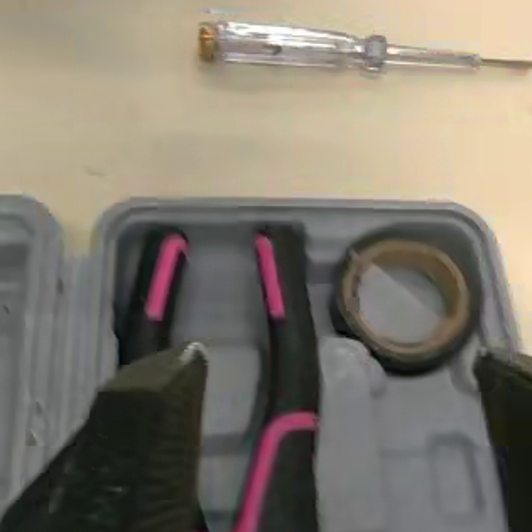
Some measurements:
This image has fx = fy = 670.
Any idea how wide the dark tape roll at pixel [384, 250] is, in centimeters?
Answer:
roughly 4.3 cm
How far is the dark tape roll at pixel [384, 250] from me, looking through this camera, in centimeters?
Answer:
roughly 20.1 cm
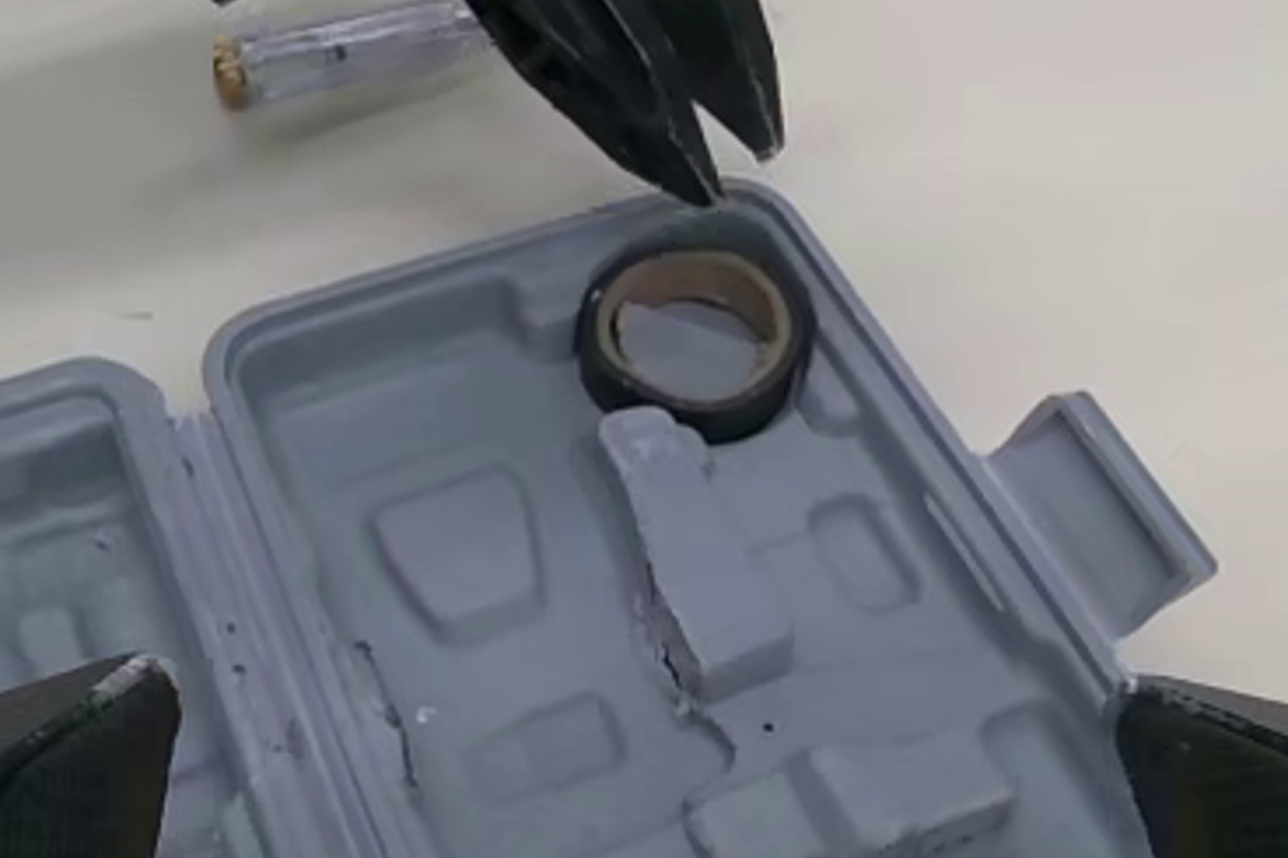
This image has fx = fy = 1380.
How far is the dark tape roll at pixel [726, 260] from me, looking through this camera, in centimeters?
Answer:
roughly 26.4 cm
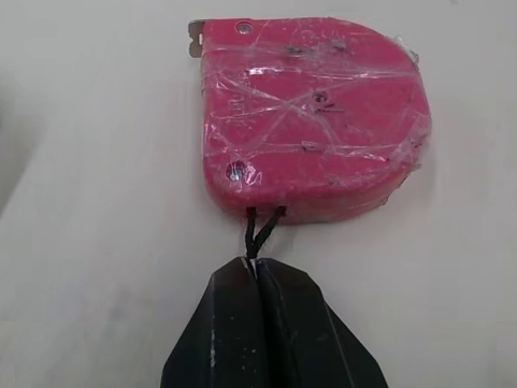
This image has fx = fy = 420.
How far is the pink tape measure at pixel [318, 117] from me, looking through this camera, in centimeters?
Answer:
roughly 10.3 cm
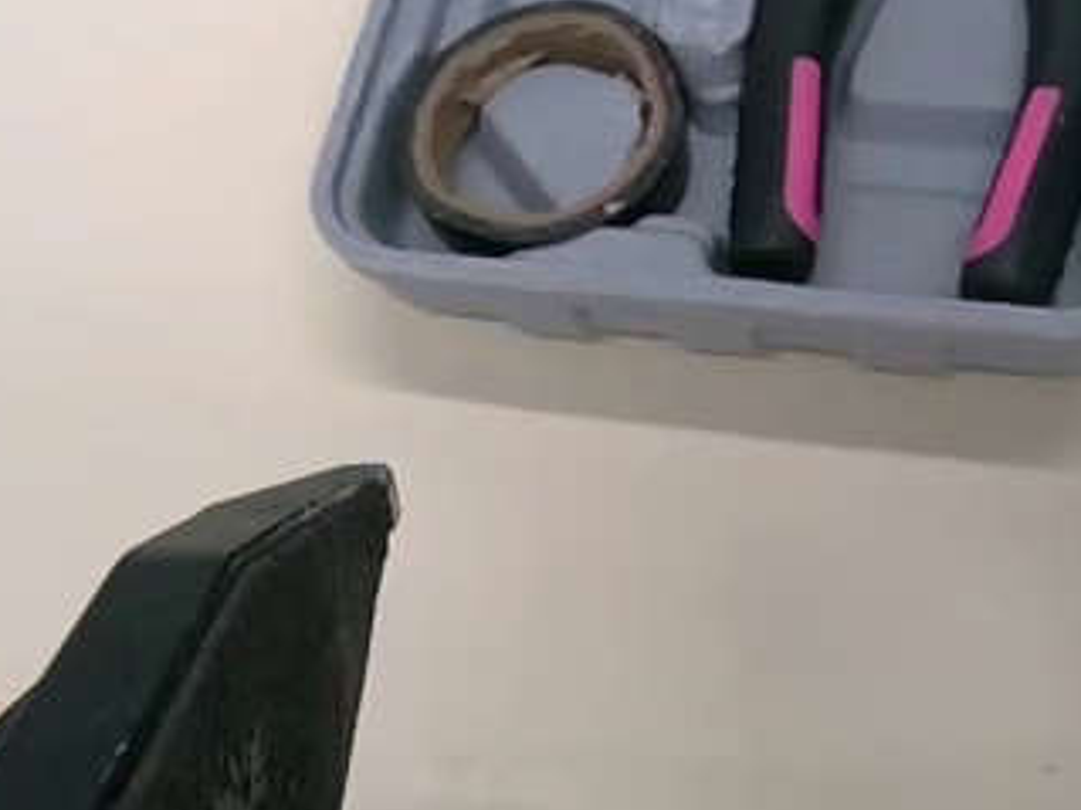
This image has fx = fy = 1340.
How far is the tape roll at pixel [584, 35] from me, looking through this camera, in centimeters?
Answer:
roughly 20.3 cm
